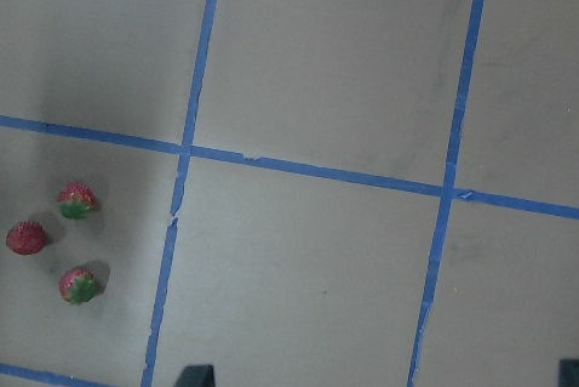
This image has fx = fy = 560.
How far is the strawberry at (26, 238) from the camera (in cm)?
50.9
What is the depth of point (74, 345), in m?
0.538
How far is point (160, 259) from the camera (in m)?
0.529
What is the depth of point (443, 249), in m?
0.508
